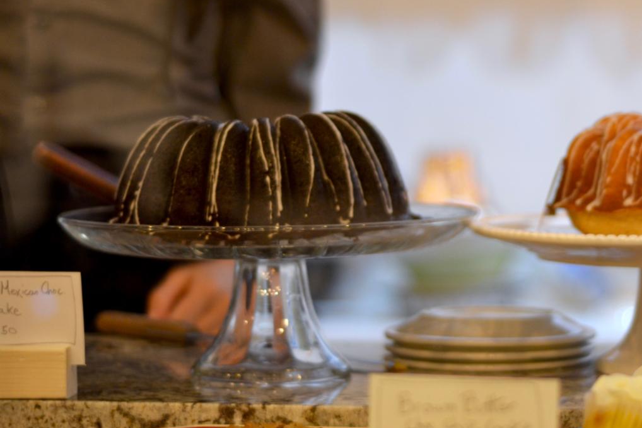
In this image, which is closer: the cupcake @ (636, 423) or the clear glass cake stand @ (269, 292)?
The cupcake
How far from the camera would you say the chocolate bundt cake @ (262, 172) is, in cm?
124 cm
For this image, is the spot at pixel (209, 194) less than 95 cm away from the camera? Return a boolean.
False
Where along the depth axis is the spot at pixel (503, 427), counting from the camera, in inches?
36 in
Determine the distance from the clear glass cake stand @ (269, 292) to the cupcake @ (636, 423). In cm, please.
47 cm
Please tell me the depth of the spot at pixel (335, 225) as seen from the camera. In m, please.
1.20 m
